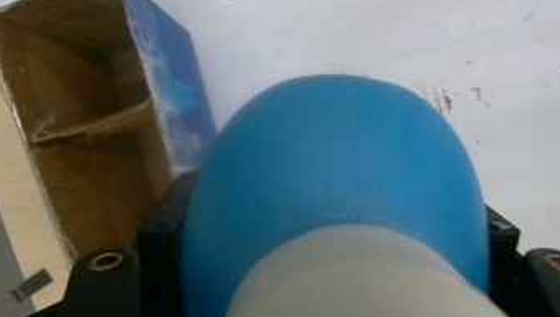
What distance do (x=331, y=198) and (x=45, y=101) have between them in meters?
0.291

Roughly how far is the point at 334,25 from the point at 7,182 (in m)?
0.448

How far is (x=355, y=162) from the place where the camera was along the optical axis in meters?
0.079

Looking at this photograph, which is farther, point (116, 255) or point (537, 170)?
point (537, 170)

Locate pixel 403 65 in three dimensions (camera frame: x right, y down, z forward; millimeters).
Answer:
(136, -103, 400)

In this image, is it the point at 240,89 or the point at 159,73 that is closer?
the point at 159,73

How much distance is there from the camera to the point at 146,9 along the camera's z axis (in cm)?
27.5

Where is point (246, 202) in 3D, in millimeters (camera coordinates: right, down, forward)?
(-7, 10, 79)

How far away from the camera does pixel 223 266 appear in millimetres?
78

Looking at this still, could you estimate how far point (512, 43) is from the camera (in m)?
0.393

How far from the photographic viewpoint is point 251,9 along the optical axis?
39.9 centimetres

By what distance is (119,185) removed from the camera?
1.153 feet

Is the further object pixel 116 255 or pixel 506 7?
pixel 506 7

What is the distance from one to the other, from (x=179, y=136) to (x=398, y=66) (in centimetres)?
25.8

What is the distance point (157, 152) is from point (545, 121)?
440 mm

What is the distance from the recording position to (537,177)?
0.408 m

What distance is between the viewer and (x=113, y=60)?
1.324 ft

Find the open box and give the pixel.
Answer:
[80,124]
